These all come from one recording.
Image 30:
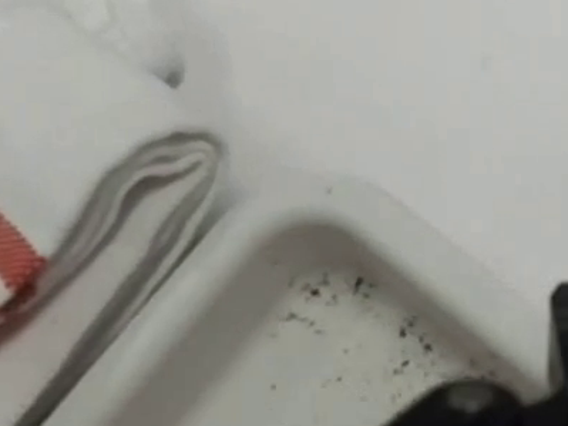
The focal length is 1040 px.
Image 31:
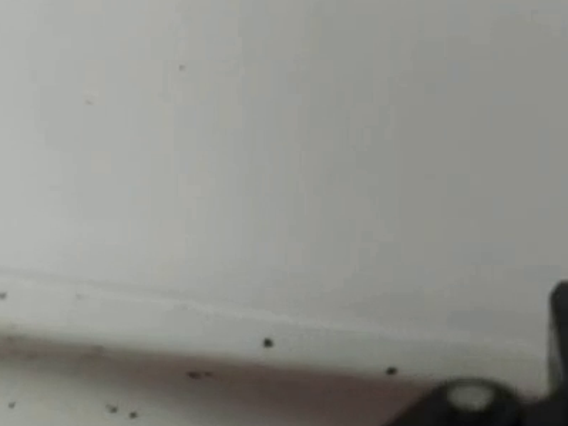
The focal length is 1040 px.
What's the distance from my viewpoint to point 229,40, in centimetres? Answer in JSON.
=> {"value_cm": 25.2}
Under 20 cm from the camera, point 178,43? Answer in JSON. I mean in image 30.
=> {"value": false}
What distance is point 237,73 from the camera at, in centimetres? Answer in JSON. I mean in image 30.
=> {"value_cm": 31.6}
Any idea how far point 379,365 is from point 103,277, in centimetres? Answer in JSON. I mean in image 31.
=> {"value_cm": 7.1}
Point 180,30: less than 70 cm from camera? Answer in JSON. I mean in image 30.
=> {"value": true}
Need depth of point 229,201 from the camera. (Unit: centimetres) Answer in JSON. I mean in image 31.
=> {"value_cm": 24.7}
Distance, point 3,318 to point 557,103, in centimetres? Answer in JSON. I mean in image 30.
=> {"value_cm": 14.3}
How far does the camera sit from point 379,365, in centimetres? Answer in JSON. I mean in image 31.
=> {"value_cm": 20.9}
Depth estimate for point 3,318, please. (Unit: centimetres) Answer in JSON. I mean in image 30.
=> {"value_cm": 25.1}
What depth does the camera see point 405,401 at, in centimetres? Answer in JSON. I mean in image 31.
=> {"value_cm": 21.4}
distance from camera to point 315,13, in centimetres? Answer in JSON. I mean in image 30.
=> {"value_cm": 31.2}
